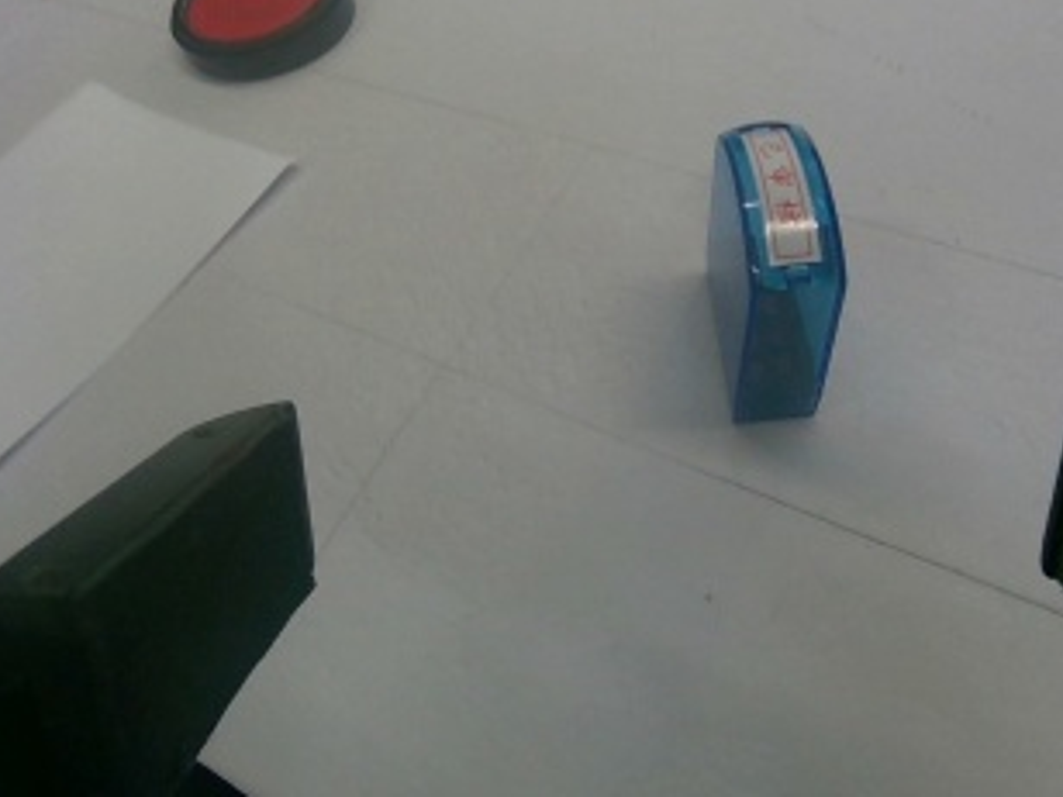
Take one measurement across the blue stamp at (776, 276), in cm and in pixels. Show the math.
Real size ≈ 6.9 cm
Edges: (776, 122), (776, 419)
Size in the image = 419 − 122 = 297 px
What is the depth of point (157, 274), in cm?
23.6
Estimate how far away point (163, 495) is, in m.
0.069
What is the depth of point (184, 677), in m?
0.068
